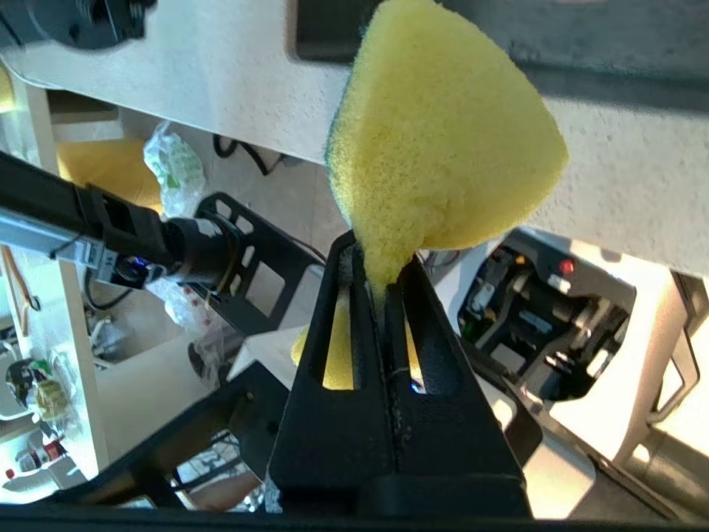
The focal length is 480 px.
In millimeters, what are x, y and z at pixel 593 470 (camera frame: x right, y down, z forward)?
(208, 179, 428)

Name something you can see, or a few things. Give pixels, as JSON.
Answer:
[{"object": "yellow sponge", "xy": [442, 140]}]

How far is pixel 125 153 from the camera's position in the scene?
6.847 feet

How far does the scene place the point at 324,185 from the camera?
1.660 meters

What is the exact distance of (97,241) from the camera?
463mm

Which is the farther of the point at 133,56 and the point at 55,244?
the point at 133,56

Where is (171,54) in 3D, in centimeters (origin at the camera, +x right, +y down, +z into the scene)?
(-24.6, -28.3, 62.2)

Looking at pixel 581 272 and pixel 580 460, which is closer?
pixel 580 460

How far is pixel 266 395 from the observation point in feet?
1.018

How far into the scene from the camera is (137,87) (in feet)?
2.273

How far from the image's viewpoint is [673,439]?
1163 millimetres

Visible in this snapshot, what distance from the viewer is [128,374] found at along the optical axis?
184.3 cm

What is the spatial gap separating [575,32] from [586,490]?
420mm

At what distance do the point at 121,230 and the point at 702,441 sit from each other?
4.255ft

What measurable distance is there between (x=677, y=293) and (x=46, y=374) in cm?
167.7

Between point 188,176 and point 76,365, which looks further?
point 188,176

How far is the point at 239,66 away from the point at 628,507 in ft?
1.936

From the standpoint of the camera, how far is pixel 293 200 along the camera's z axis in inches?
70.10
